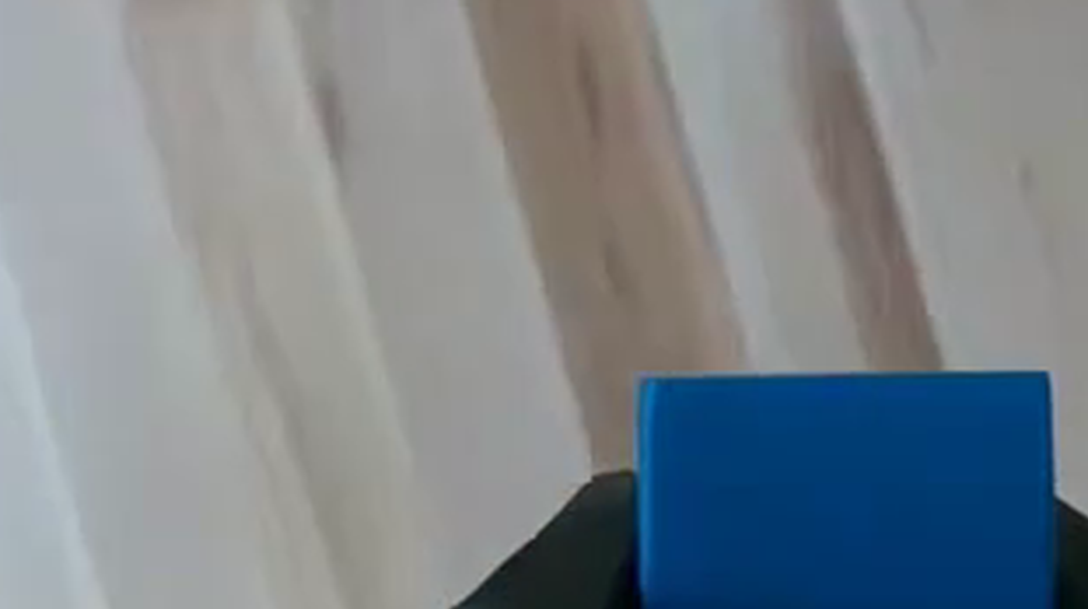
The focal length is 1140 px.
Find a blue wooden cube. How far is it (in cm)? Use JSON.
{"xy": [848, 589], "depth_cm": 8.1}
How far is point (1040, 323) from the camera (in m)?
0.27
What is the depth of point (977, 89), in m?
0.27
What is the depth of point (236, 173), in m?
0.29
